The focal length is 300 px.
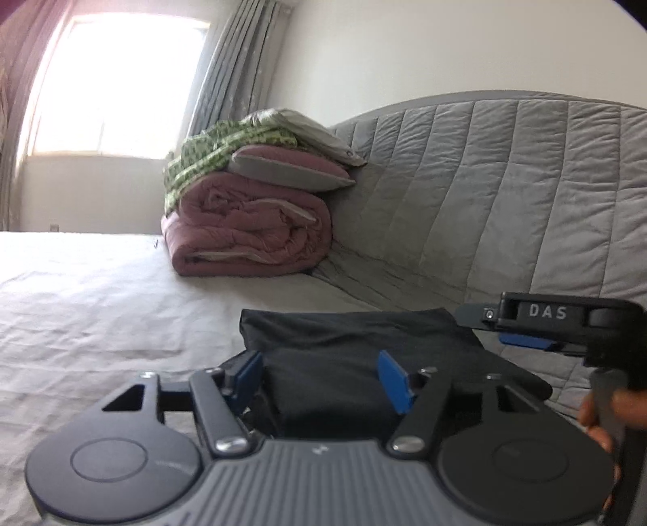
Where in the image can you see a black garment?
[344,336]

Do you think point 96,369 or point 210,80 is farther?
point 210,80

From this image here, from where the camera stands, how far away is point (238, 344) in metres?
0.470

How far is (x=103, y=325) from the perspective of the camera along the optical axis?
16.67 inches

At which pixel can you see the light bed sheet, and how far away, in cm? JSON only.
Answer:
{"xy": [101, 316], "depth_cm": 45.2}

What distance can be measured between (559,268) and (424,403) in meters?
0.521

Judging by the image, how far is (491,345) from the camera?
481mm

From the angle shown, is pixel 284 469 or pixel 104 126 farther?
pixel 104 126

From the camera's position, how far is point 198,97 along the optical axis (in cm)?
189.7

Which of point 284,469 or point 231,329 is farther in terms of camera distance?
point 231,329

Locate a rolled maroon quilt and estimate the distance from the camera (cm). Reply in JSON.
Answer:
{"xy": [251, 239], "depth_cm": 89.5}

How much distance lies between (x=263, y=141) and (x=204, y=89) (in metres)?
1.685

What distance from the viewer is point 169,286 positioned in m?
0.677

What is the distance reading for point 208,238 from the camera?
0.823 m

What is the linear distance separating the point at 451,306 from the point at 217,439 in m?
0.626

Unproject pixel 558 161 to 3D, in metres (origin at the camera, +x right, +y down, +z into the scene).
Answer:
(0.501, -0.259, 0.447)

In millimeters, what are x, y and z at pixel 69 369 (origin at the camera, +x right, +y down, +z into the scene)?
(-337, 114, 290)

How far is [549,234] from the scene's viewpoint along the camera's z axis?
1.444 ft

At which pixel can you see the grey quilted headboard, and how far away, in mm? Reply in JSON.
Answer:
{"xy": [506, 194], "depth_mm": 542}

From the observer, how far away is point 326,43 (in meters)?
1.452

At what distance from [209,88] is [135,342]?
90.60 inches
